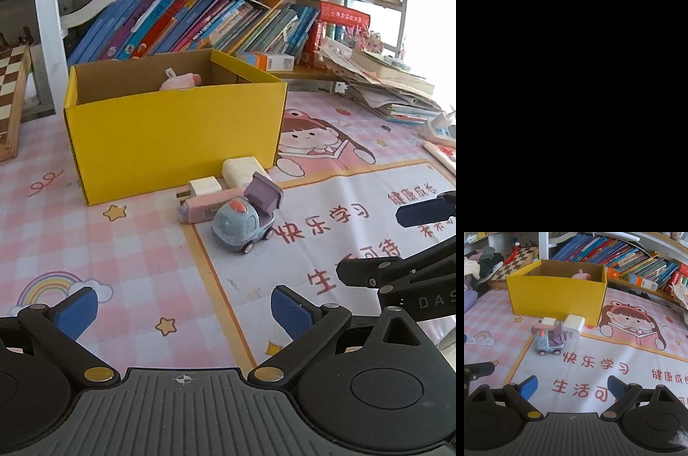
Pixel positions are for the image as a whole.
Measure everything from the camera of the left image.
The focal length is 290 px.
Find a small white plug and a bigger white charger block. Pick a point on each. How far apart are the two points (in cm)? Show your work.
Small white plug: pixel (204, 187), depth: about 29.4 cm
Bigger white charger block: pixel (243, 171), depth: about 31.2 cm
Difference in the image plane: about 4.9 cm
Depth difference = 31.2 - 29.4 = 1.8 cm
Straight-line distance = sqrt(difference in the image plane^2 + depth difference^2) = sqrt(4.9^2 + 1.8^2) = 5.2 cm
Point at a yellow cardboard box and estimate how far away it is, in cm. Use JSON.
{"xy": [173, 138], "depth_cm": 28.9}
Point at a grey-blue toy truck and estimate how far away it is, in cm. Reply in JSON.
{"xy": [243, 223], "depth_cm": 24.5}
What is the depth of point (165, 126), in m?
0.276
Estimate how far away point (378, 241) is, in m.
0.270
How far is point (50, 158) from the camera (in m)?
0.393
